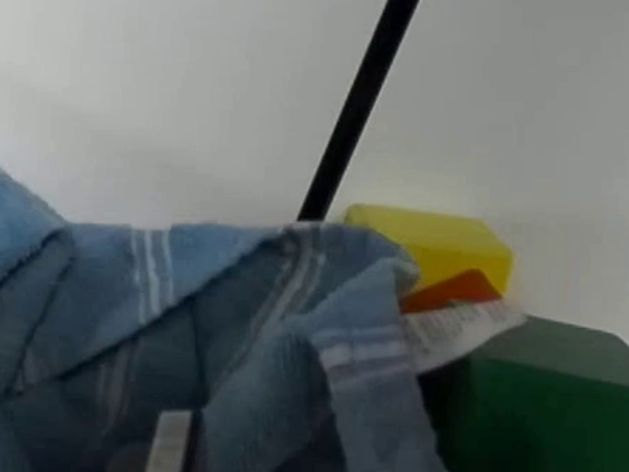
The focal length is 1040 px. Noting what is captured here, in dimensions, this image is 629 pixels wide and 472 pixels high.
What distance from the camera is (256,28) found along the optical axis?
357mm

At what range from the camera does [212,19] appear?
1.167 feet

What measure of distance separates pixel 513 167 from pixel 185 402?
5.58 inches

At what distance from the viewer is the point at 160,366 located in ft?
1.16

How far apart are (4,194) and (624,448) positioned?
0.668 feet

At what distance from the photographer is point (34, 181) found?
36.6 centimetres

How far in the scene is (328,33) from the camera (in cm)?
35.7

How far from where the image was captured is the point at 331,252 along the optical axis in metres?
0.33

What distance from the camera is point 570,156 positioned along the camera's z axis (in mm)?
370

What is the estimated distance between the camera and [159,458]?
0.14 m

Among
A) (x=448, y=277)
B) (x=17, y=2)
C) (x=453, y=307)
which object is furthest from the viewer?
(x=17, y=2)

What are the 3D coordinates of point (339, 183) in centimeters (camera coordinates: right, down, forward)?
(0.9, -1.8, 37.1)

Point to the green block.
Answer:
[568, 454]

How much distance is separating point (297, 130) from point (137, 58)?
0.195 feet

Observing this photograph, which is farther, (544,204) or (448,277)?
(544,204)

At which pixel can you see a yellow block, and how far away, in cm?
[441,242], 33.2 cm

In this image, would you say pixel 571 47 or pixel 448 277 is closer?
pixel 448 277

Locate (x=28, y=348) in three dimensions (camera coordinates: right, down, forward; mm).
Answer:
(-97, 38, 348)

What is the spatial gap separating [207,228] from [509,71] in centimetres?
11.7
